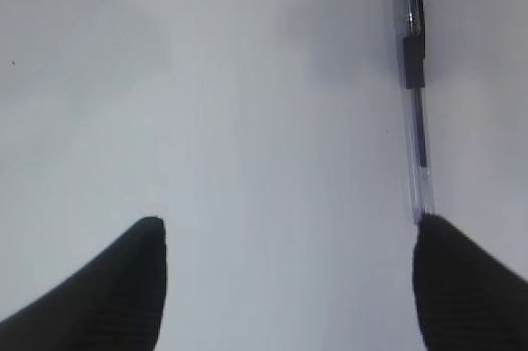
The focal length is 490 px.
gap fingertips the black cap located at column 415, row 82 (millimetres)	186
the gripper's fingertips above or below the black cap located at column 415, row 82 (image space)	below
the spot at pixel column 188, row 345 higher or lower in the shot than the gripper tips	lower
